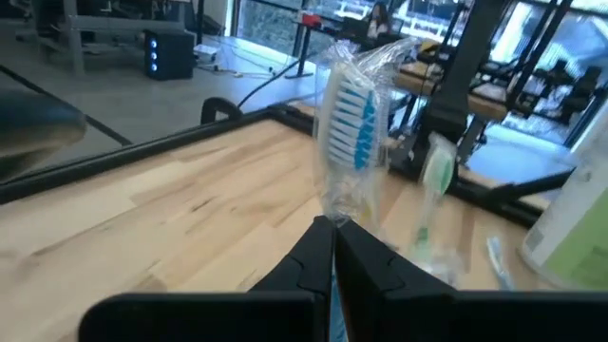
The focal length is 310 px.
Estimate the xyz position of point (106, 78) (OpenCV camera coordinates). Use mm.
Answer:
(-2093, -1005, 3203)

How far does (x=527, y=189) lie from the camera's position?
0.543 metres

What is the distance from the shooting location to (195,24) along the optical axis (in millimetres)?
4424

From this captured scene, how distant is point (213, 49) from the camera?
471.0 centimetres

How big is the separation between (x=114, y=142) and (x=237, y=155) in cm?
202.1

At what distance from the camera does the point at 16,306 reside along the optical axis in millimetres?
255

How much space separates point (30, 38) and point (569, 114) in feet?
16.057

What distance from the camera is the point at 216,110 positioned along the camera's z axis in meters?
0.671

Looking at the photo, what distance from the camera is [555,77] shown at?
2116mm

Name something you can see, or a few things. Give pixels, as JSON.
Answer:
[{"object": "wrapped toothbrush", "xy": [350, 142]}]

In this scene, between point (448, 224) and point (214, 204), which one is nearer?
point (214, 204)

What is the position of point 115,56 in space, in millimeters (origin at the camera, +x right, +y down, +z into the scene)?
(-2222, -1370, 3552)

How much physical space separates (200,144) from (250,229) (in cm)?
24.2

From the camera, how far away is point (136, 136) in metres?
2.309

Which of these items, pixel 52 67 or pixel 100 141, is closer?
pixel 100 141

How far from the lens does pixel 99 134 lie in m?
2.213

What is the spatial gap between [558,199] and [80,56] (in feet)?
12.430

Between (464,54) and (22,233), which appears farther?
(464,54)
